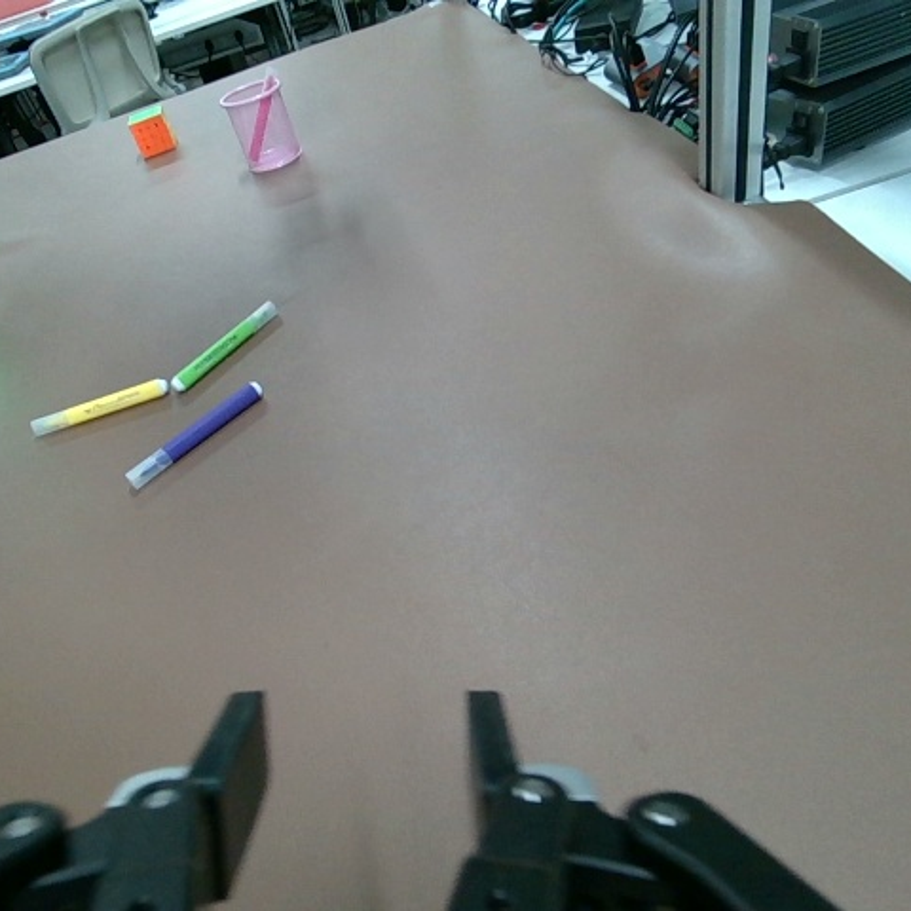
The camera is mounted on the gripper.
### Could a parallel gripper set to 37 millimetres close around the cup?
no

### How far back from the lens is the cup? Measure in millimeters. Number only.
1013

### Measure the straight-line distance from the green marker at pixel (x=249, y=327) to the blue marker at pixel (x=200, y=431). Measure in millimeters. Number only.
152

### Which sits in front relative to the camera, the green marker at pixel (x=249, y=327) or the blue marker at pixel (x=200, y=431)?
blue marker

